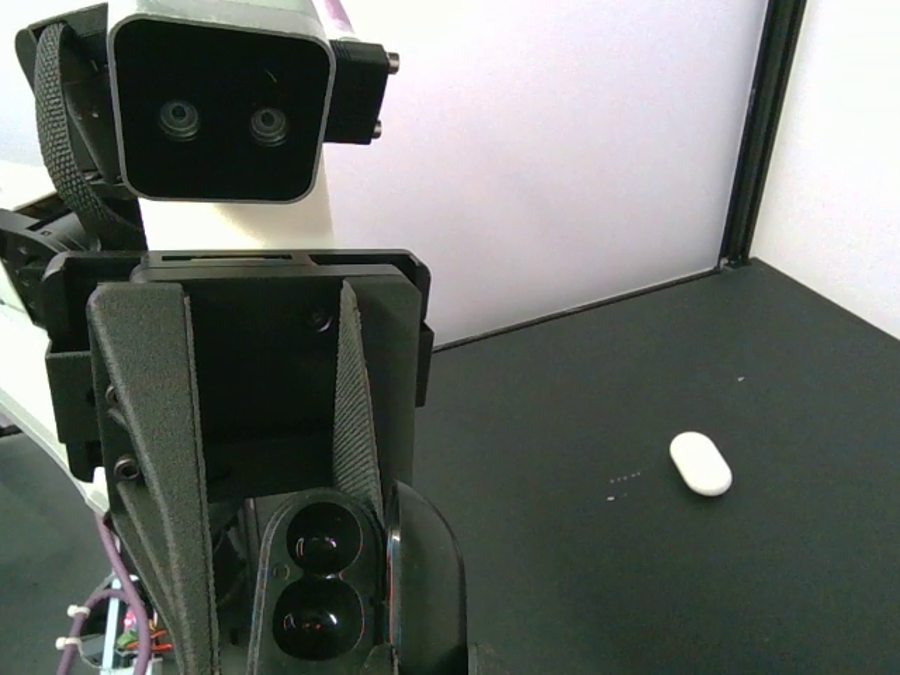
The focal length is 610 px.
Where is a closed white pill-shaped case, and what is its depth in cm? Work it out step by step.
Location: (699, 461)
Edges: (682, 433), (719, 495)
Apparent span = √((719 - 682)² + (495 - 433)²) = 72 px
Real span ≈ 6.3 cm
Distance = focal length · real span / apparent span = 610 · 6.3 / 72 = 53.4 cm
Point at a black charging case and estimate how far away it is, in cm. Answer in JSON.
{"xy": [314, 619], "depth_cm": 11.2}
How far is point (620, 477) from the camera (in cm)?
56.2
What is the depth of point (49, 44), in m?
0.176
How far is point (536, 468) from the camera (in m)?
0.581
